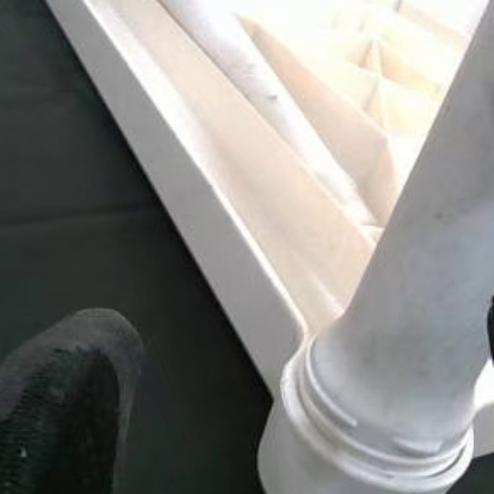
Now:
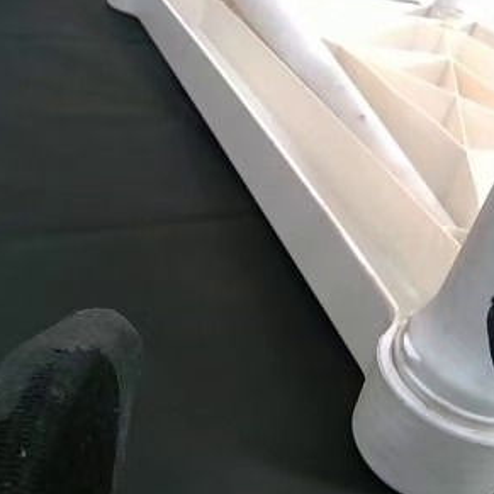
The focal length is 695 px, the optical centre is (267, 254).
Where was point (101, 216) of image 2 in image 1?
out of view
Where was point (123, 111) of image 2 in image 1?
[12, 94]
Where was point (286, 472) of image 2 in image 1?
out of view
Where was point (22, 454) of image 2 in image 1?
on the gripper
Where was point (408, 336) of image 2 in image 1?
[313, 365]
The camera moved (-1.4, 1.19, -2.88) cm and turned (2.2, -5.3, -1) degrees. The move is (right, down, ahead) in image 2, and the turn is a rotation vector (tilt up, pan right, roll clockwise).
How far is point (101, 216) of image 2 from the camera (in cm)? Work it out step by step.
In image 1: out of view, so can't triangulate
Depth by eye: about 32.1 cm
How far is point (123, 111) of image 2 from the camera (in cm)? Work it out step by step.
In image 1: (12, 94)
Lens distortion: small
Without the rotation = (12, 94) rotated by (-2.2, 5.3, 1) degrees = (87, 122)
Parallax in x = 87 - 123 = -36 px
Pixels from centre = 87 - 267 = -180 px
Depth = (focal length * move right - pixels from centre * move ahead) / parallax = (695 * (-1.4) - (-180) * (-2.88)) / (-36) = (-973 - 518.4) / (-36) = -1491.4 / (-36) = 41.4 cm
